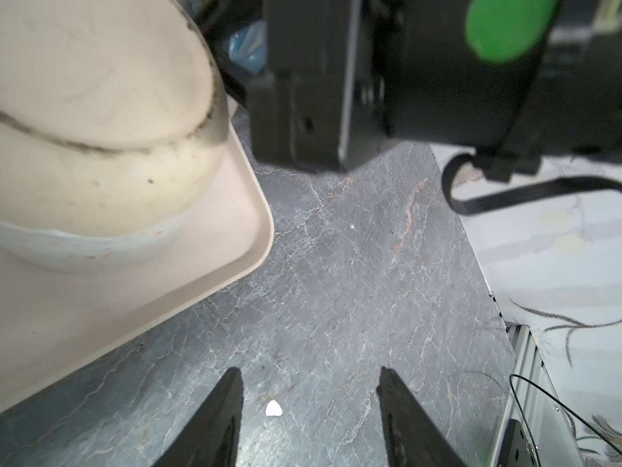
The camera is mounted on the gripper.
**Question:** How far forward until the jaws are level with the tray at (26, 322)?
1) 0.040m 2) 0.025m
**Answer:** 2)

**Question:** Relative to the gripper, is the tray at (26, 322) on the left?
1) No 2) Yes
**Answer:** 2)

